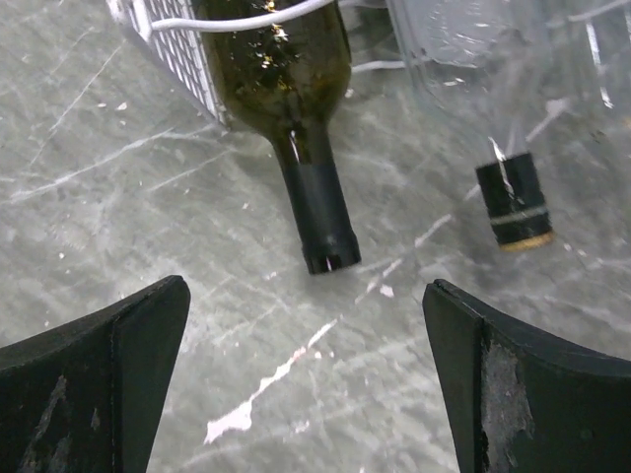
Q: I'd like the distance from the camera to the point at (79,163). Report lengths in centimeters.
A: 27 centimetres
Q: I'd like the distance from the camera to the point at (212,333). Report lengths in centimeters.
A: 27 centimetres
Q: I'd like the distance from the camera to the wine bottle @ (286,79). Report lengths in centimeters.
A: 20 centimetres
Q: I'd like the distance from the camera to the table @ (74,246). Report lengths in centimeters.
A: 27 centimetres
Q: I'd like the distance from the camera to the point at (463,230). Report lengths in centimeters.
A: 28 centimetres
